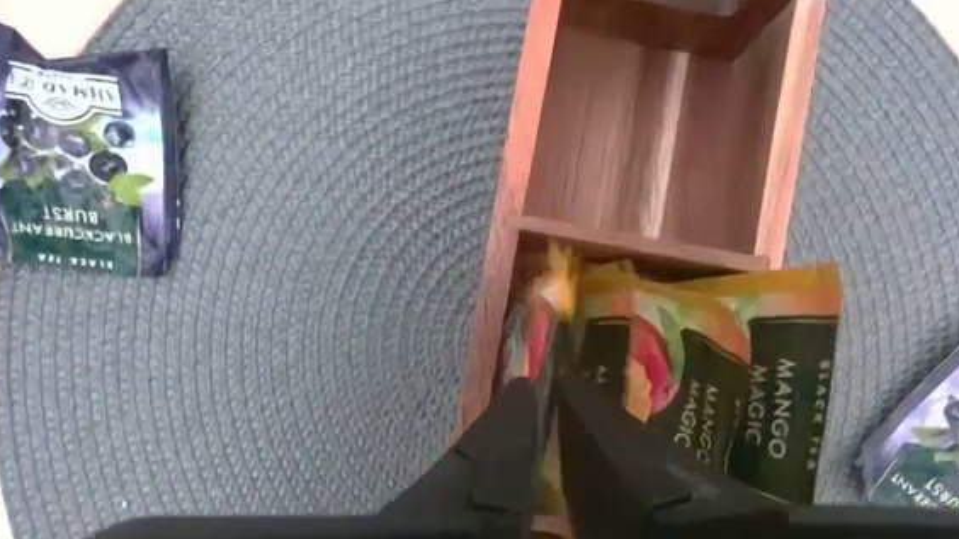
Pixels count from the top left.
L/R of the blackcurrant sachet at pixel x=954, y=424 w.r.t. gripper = Right
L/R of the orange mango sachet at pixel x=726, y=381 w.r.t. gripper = Right
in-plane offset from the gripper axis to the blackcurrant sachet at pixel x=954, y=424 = Right: 148 millimeters, down: 48 millimeters
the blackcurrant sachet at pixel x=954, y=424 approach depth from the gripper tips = 67 millimeters
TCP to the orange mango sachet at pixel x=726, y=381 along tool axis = 23 millimeters
